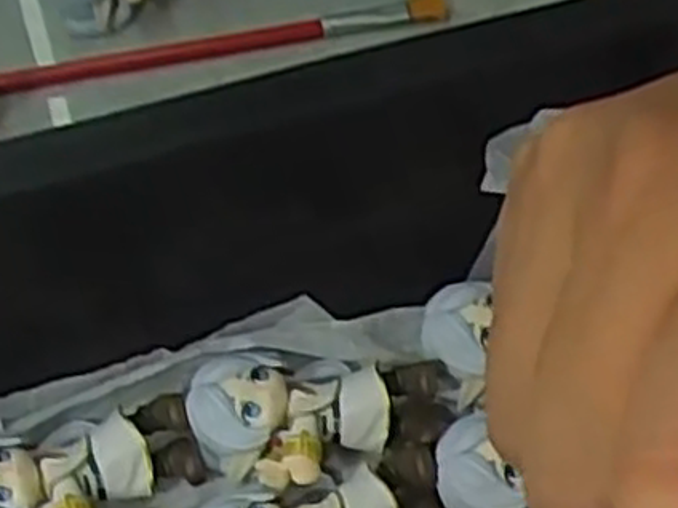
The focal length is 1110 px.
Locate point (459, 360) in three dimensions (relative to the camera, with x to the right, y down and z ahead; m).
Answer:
(0.031, 0.027, 0.283)

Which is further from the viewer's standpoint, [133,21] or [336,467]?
[133,21]

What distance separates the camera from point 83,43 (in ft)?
1.332

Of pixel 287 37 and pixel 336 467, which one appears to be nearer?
pixel 336 467

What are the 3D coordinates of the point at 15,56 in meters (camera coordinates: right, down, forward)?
(-0.118, -0.072, 0.417)

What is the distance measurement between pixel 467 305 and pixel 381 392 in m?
0.032

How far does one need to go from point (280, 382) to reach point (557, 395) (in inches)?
5.89

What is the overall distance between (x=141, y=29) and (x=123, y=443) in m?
0.189

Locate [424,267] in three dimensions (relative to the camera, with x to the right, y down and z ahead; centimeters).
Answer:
(2.3, 0.4, 29.2)

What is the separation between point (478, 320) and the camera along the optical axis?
0.283m

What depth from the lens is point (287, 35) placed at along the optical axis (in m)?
0.394

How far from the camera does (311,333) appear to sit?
11.65 inches

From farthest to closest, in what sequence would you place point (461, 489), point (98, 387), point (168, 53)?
point (168, 53), point (98, 387), point (461, 489)

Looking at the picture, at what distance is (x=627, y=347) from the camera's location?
125 mm

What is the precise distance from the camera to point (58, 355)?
284 millimetres

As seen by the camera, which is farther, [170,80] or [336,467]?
[170,80]

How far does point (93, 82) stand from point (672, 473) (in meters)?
0.316

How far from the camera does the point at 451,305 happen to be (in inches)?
11.17

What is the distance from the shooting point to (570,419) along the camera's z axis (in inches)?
5.13

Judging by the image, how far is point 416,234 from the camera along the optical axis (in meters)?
0.281

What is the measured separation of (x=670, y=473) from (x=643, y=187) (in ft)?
0.121

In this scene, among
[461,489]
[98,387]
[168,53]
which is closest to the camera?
[461,489]
